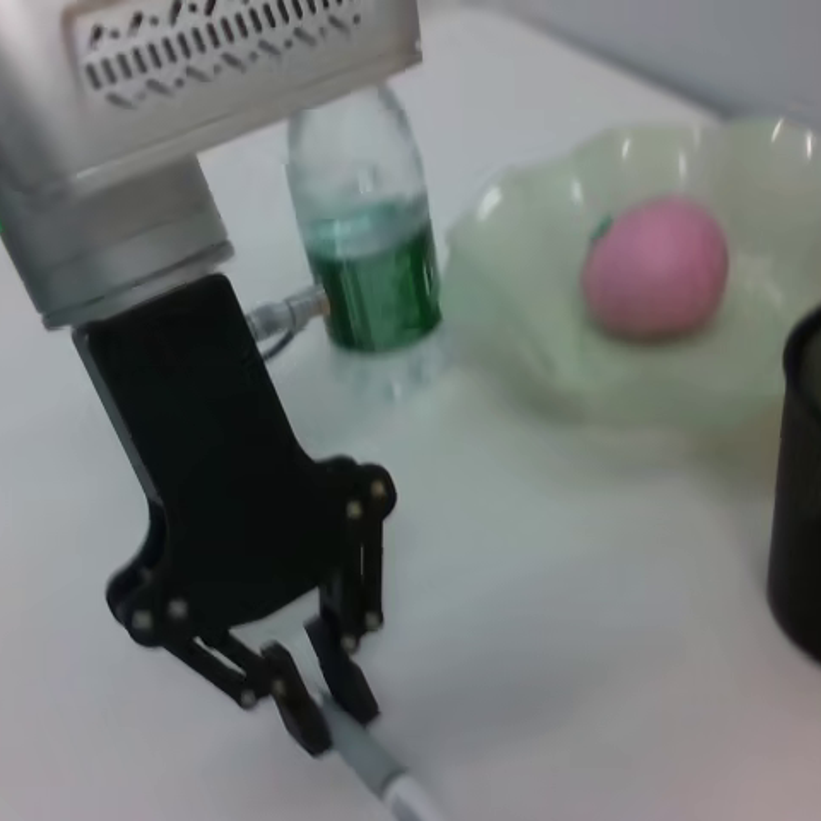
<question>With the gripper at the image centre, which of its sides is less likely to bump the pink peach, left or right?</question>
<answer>left</answer>
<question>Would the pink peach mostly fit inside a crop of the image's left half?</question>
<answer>no</answer>
